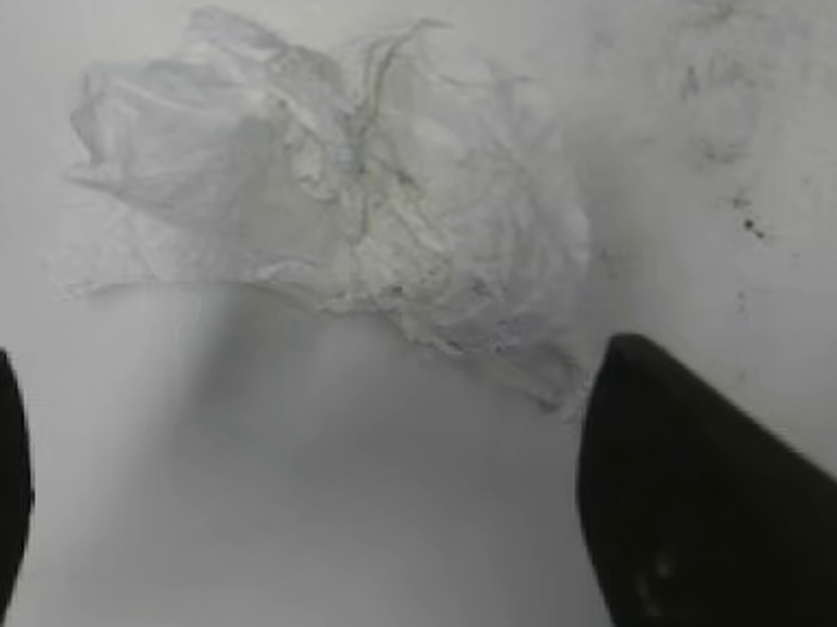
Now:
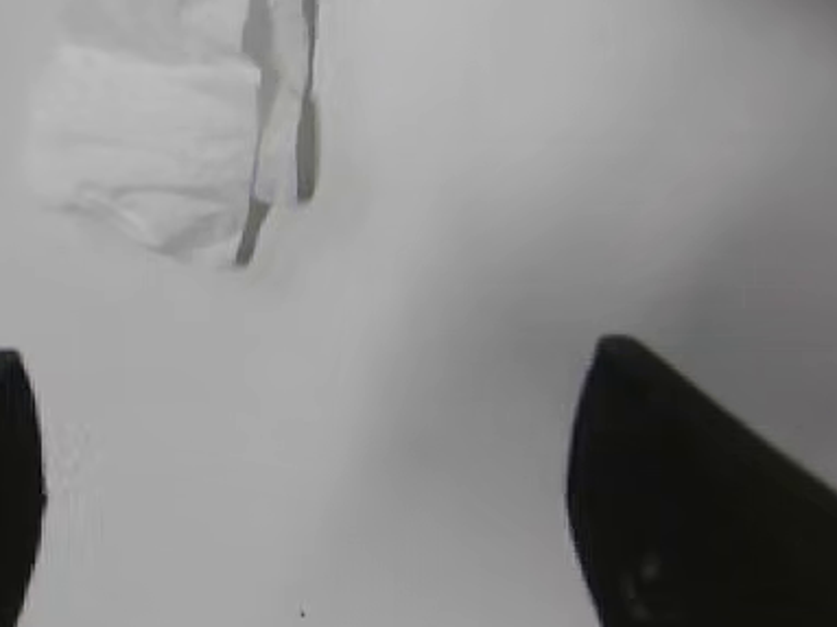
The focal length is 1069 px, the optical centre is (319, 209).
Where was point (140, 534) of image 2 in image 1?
out of view
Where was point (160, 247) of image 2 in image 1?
out of view
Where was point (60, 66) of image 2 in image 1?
out of view
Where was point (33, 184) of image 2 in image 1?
out of view
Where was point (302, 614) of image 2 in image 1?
out of view
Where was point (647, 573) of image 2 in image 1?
on the gripper
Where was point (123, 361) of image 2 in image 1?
out of view
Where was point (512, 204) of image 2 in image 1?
out of view
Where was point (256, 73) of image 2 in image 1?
out of view
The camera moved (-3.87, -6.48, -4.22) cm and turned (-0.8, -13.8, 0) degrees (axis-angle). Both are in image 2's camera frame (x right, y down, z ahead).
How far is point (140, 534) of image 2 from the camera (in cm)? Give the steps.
Same point in image 1: out of view, so can't triangulate
Estimated depth ~ 28.8 cm
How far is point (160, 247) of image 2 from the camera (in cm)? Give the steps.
Same point in image 1: out of view, so can't triangulate
Estimated depth ~ 26.9 cm
